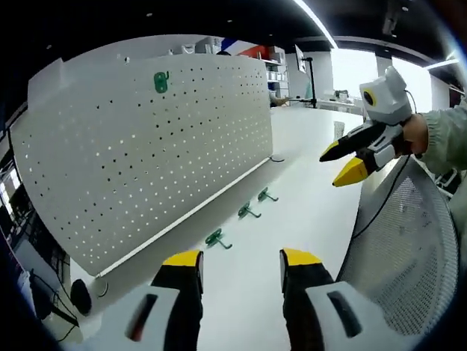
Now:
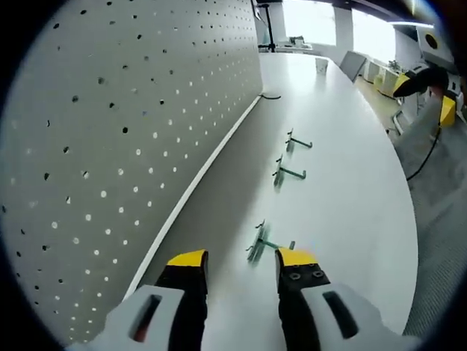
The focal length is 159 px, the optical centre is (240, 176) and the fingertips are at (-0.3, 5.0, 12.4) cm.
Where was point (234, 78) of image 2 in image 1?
[243, 139]
